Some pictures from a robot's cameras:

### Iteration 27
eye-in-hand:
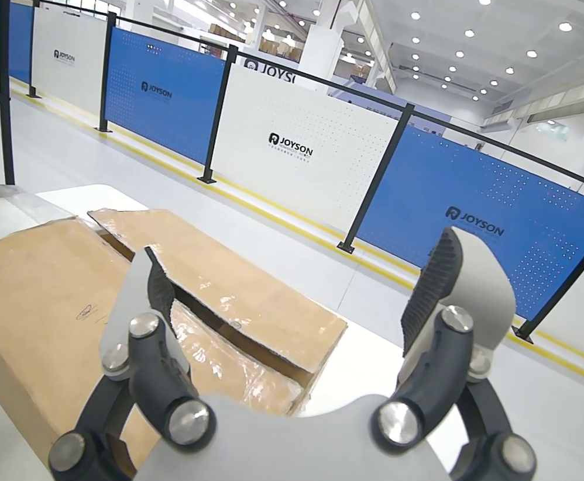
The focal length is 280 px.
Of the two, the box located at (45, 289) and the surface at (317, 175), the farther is the surface at (317, 175).
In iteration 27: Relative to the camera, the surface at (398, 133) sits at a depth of 1.95 m.

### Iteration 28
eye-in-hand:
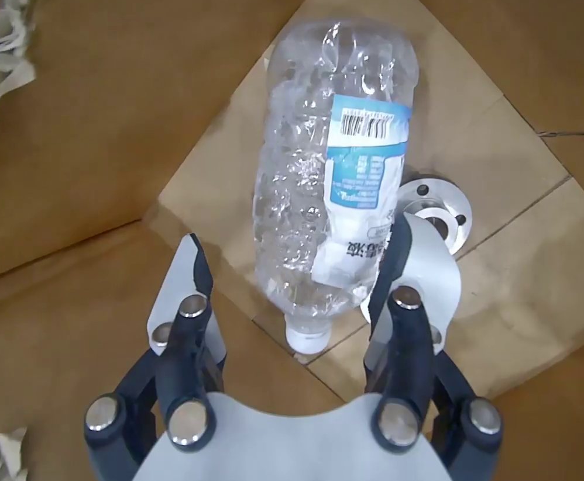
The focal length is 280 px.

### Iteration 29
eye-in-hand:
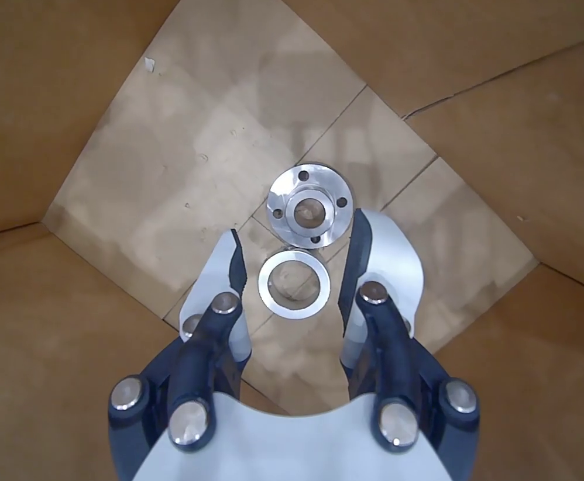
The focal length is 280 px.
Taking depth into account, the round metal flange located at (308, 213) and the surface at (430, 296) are 0.11 m apart.
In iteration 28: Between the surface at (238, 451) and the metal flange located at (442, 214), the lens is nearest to the surface at (238, 451).
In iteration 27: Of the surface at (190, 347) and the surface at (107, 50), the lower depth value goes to the surface at (190, 347).
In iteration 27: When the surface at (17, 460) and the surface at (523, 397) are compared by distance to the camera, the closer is the surface at (17, 460).
